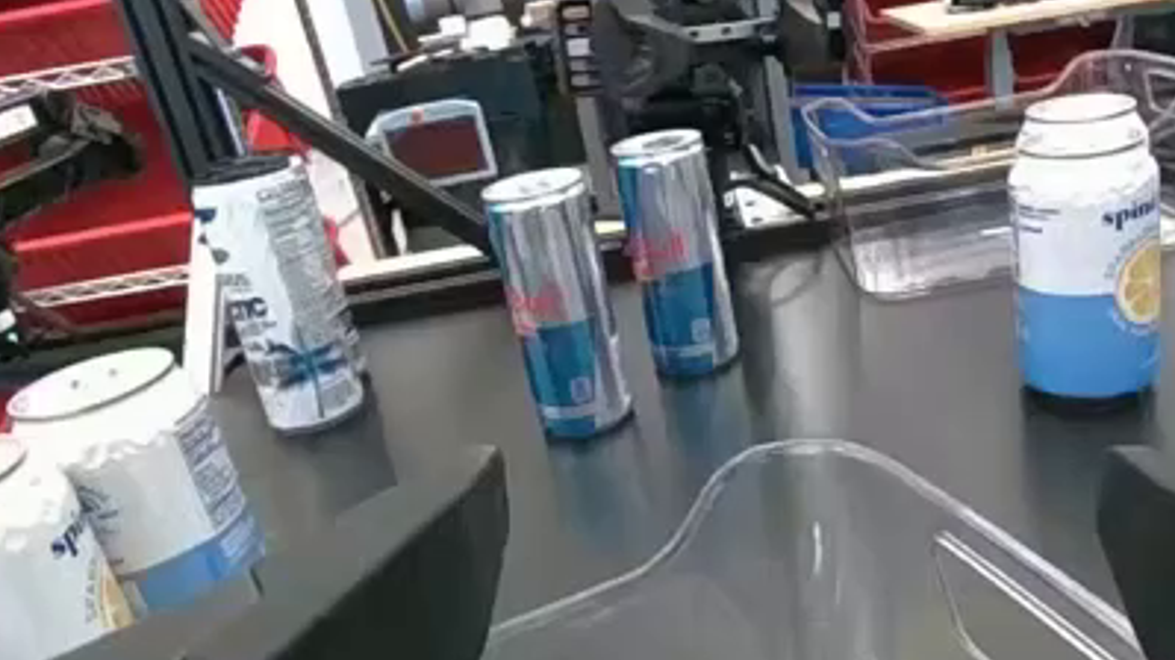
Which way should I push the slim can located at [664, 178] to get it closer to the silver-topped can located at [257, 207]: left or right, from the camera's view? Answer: left
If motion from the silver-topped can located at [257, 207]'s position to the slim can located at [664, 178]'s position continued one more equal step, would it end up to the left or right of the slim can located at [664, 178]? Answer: right
